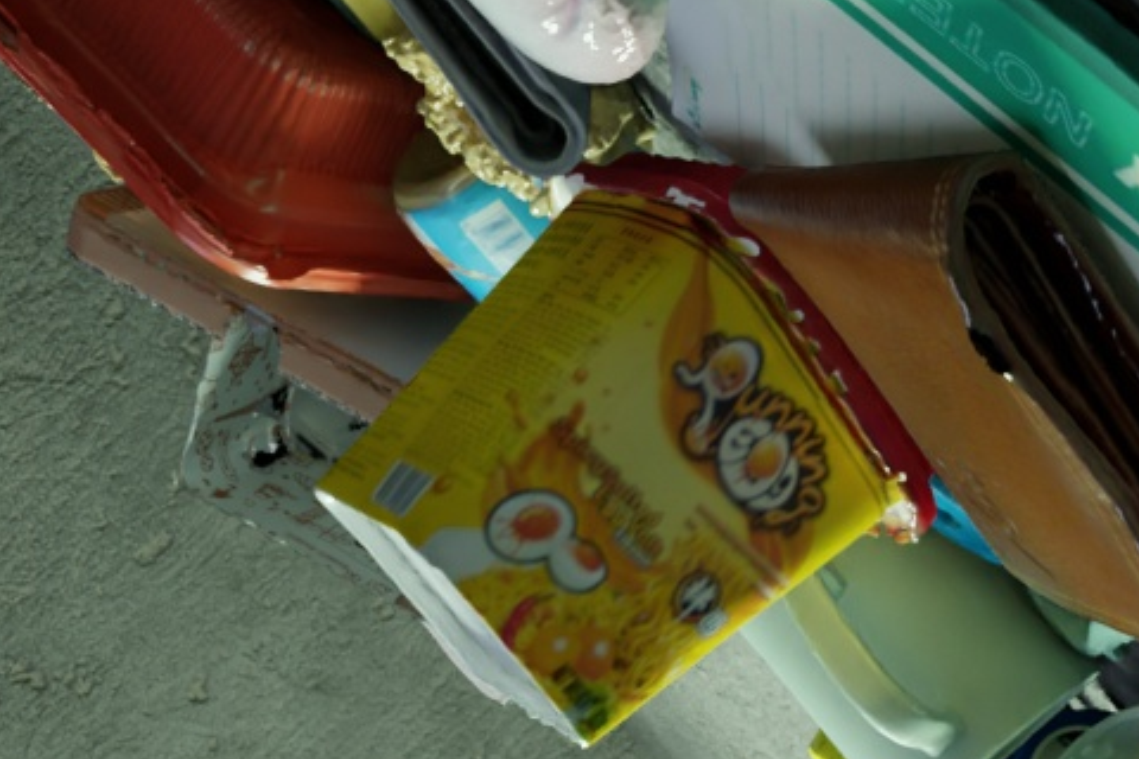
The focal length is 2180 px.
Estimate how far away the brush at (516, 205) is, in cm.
65.2
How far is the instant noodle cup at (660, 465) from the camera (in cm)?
56.1
